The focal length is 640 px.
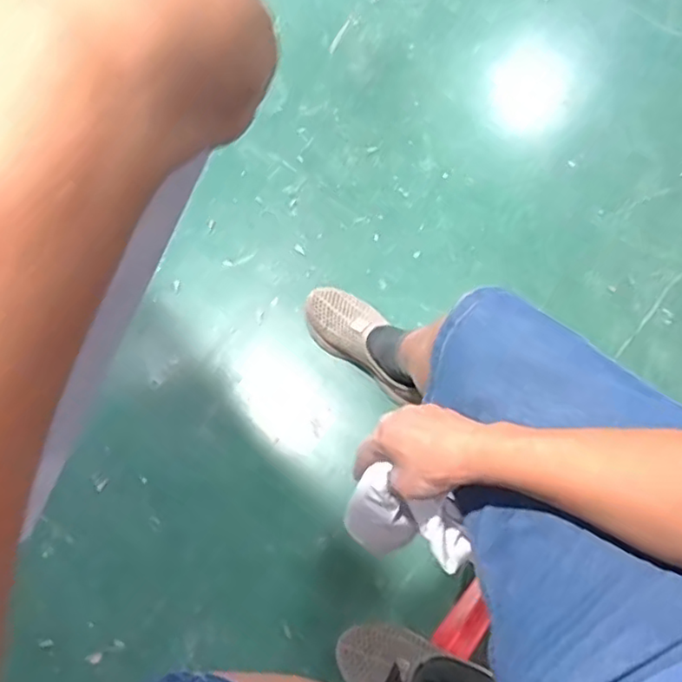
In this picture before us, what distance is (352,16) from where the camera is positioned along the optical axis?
4.099 feet

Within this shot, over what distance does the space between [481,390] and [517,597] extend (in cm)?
16.0

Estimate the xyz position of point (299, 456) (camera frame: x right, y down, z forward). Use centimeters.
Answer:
(-6.5, 18.1, 99.8)

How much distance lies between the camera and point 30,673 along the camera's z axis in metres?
0.884

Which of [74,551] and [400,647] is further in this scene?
[74,551]

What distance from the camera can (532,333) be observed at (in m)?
0.544

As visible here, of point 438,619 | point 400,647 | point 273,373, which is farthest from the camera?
point 273,373

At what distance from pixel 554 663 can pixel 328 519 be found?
585mm

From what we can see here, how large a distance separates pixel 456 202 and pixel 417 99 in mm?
239

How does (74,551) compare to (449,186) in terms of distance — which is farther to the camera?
(449,186)

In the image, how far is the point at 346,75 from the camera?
1221 mm

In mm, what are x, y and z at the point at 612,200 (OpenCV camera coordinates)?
(479, -249, 1126)

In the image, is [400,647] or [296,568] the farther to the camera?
[296,568]

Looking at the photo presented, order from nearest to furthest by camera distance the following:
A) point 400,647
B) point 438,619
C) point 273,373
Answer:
point 400,647
point 438,619
point 273,373

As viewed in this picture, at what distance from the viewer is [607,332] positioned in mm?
1096

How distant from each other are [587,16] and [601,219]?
478 millimetres

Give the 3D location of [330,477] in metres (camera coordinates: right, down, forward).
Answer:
(-0.017, 0.210, 0.981)

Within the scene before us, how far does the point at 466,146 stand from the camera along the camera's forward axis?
1161 mm

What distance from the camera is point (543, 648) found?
0.418 meters

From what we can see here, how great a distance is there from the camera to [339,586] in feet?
3.049

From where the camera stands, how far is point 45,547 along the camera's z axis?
946mm

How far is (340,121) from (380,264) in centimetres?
30.1

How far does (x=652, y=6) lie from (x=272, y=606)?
1343 millimetres
